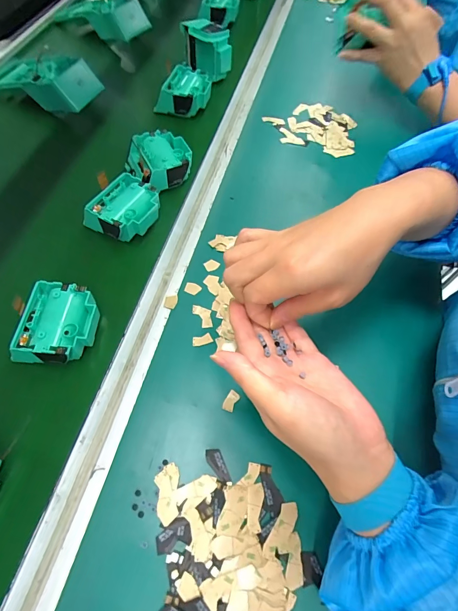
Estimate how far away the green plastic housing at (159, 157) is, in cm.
46.1
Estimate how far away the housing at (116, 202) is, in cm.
41.7
